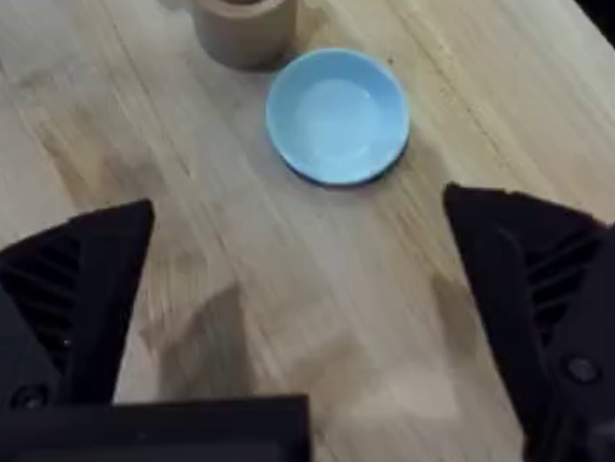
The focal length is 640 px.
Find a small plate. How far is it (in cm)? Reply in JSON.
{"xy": [339, 115], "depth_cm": 35.4}
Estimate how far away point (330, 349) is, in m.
0.32
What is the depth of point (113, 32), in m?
0.37
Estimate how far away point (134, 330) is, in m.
0.32
